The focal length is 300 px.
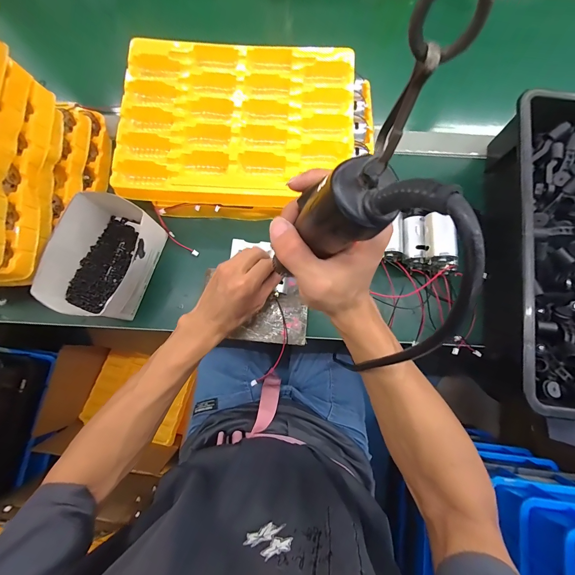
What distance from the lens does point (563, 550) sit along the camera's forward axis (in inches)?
16.28

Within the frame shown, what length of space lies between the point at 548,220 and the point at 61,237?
62.3 centimetres

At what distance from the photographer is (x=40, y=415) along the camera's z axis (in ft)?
2.59

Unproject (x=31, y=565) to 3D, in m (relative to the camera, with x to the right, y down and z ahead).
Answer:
(-0.196, 0.213, 0.228)

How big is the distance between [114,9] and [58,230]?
62.1cm

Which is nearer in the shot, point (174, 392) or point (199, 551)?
point (199, 551)

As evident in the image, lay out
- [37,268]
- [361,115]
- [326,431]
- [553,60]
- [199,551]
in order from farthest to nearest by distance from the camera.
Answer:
1. [553,60]
2. [326,431]
3. [361,115]
4. [37,268]
5. [199,551]

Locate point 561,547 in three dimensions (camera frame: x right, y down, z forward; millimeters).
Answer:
(386, 366, 418)

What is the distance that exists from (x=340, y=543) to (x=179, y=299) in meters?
0.35

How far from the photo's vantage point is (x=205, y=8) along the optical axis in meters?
0.72

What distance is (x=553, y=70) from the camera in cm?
81.9

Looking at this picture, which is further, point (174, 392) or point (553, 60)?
point (553, 60)

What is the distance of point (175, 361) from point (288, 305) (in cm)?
16.8

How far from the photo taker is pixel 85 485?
29.9cm

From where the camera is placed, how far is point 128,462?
1.070 ft

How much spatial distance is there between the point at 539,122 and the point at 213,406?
26.23 inches

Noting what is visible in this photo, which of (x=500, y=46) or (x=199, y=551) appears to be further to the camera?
(x=500, y=46)

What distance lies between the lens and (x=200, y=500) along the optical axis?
310 mm

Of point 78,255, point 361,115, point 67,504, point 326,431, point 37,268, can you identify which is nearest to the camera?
point 67,504

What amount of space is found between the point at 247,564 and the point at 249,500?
77mm

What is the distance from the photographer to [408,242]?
39.2cm

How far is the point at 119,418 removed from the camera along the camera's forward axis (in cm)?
31.7

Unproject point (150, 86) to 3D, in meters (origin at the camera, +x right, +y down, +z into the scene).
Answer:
(-0.201, -0.295, 0.435)
